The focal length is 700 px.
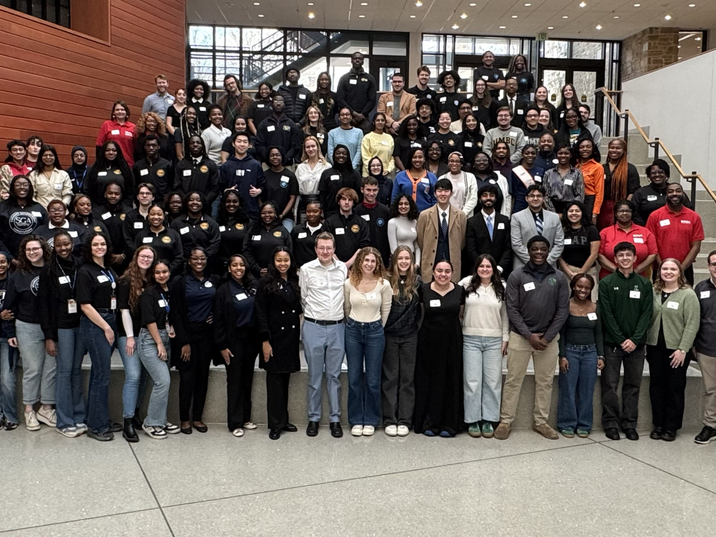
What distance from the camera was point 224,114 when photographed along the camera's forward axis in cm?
958

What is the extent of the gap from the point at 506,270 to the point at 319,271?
85.0 inches

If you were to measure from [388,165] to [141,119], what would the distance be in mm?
3076

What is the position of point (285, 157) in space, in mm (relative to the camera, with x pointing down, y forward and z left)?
(-1390, 8721, 902)

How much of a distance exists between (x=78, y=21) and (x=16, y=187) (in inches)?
145

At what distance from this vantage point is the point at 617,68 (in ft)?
59.3

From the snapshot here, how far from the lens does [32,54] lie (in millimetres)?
7948

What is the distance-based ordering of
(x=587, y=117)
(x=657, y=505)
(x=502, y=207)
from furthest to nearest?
1. (x=587, y=117)
2. (x=502, y=207)
3. (x=657, y=505)

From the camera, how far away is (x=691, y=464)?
562 cm

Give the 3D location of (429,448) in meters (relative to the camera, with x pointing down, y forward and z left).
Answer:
(1.48, 5.78, -0.58)

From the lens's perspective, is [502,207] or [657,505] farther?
[502,207]

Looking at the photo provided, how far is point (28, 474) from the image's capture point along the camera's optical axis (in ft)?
16.3

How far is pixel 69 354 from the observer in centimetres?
586

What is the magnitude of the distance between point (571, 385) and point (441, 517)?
221 cm

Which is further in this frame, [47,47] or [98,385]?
[47,47]

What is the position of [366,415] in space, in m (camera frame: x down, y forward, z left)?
(1.28, 6.15, -0.07)

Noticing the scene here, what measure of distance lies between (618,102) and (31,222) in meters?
14.0

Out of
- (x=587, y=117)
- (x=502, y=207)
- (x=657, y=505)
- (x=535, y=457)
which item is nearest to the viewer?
(x=657, y=505)

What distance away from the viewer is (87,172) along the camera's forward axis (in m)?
7.66

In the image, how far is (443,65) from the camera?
17.5 m

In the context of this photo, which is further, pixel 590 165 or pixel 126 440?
pixel 590 165

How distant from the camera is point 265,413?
6.28 metres

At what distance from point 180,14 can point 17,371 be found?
7.21 meters
